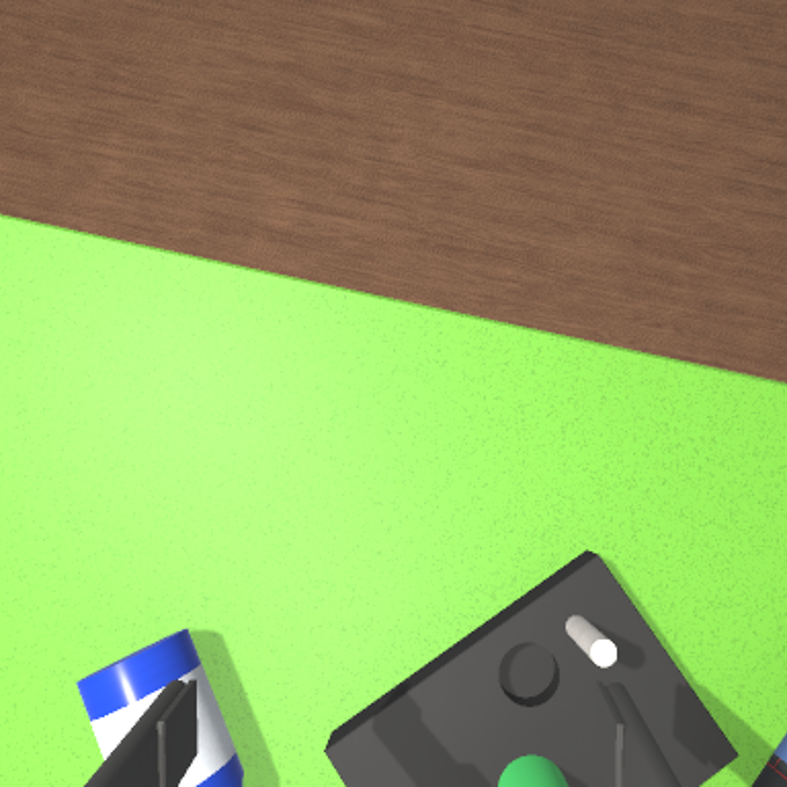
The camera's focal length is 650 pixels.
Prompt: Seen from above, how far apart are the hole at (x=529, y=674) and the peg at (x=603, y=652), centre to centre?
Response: 2.6cm.

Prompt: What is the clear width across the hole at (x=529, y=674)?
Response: 2.4cm.

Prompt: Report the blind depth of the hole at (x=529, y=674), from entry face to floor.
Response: 1.2cm.

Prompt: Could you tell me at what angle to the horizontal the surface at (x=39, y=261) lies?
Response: 0°.

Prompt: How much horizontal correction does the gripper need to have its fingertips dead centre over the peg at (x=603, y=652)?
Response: 6.7cm.

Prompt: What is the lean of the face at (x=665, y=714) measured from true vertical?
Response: 90°.

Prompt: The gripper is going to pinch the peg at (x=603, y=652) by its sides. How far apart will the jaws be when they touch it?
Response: 0.9cm.

